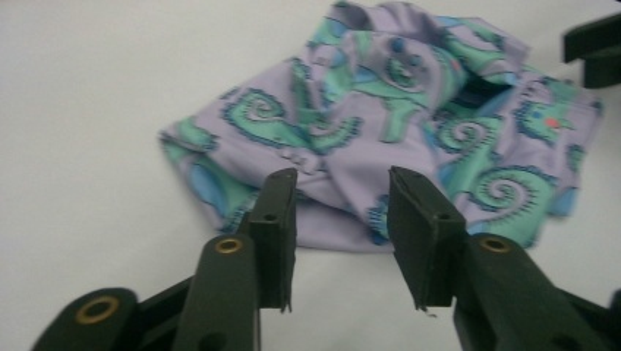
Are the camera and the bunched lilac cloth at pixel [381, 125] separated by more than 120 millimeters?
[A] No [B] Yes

[B]

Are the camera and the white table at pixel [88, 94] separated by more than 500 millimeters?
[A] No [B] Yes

[A]

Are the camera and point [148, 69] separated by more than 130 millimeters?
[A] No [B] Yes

[B]

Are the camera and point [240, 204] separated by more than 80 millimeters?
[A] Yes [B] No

[A]

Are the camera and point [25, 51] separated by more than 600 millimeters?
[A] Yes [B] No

[B]

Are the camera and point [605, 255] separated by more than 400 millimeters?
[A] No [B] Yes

[A]

